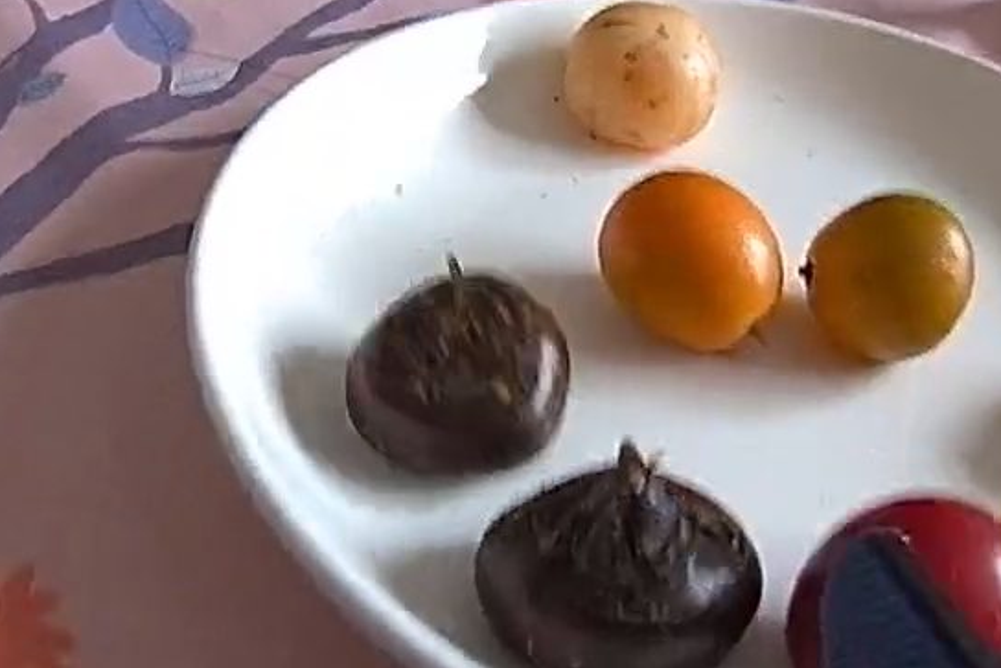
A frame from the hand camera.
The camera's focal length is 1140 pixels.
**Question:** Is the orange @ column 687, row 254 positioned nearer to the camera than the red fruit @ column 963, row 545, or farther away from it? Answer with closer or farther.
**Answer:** Farther

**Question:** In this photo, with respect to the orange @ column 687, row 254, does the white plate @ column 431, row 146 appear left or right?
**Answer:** Left

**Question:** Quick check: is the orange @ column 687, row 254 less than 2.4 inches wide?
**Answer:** Yes

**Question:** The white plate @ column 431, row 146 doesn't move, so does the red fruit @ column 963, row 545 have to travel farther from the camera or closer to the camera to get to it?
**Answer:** Farther

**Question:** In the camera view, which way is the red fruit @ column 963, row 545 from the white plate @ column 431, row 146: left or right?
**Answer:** Right

